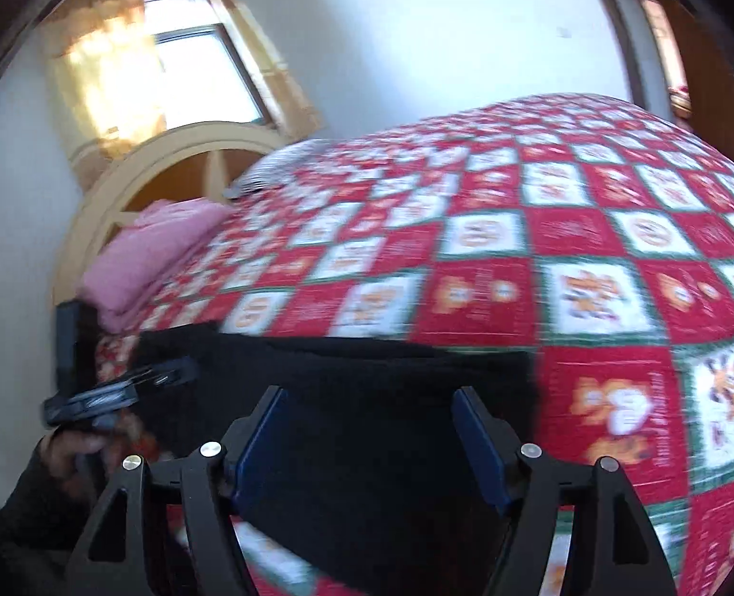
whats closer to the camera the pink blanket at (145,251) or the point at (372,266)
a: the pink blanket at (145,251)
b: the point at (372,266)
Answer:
b
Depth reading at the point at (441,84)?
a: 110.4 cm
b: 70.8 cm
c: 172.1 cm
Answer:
c
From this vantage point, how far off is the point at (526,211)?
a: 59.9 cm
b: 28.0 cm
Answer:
b
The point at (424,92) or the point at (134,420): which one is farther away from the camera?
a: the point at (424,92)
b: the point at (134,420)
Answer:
a
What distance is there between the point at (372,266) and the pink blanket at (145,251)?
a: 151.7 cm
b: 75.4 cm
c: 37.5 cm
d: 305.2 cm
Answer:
b
